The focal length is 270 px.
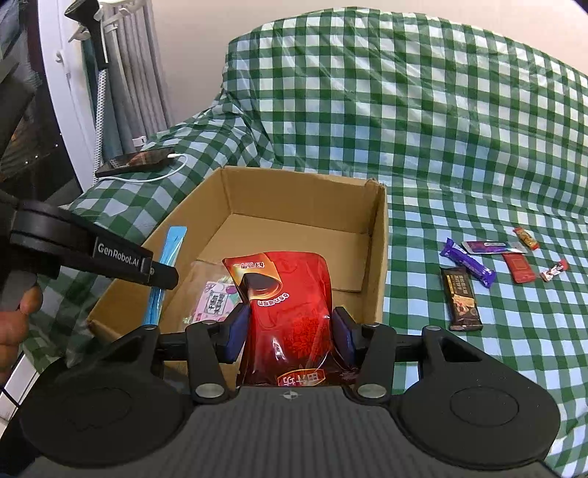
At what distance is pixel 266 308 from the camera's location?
14.2 cm

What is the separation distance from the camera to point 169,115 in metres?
0.926

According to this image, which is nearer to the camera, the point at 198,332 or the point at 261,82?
the point at 198,332

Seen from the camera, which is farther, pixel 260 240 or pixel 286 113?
pixel 286 113

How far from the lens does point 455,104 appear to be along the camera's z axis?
1.573 ft

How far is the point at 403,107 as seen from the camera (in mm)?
526

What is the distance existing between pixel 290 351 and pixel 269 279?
4.6cm

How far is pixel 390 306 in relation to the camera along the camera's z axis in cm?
37.7

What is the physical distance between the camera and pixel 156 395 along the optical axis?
50 mm

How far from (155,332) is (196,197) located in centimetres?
35.0

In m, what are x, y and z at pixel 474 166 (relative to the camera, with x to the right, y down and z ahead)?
(0.435, -0.189, 0.528)

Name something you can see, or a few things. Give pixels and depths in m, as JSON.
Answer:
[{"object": "open cardboard box", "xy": [294, 184], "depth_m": 0.438}, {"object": "pink label", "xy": [215, 301], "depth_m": 0.343}, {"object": "dark brown bar", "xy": [462, 298], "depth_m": 0.350}, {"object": "red snack bag", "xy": [290, 293], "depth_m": 0.151}]

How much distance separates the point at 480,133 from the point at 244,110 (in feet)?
1.886

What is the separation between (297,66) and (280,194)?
35.6 centimetres

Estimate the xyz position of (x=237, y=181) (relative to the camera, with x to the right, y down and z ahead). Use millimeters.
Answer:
(-95, -112, 465)

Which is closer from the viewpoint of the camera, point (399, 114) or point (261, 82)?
point (399, 114)

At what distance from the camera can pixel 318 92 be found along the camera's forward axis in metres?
0.572

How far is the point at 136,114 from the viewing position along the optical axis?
0.713 meters
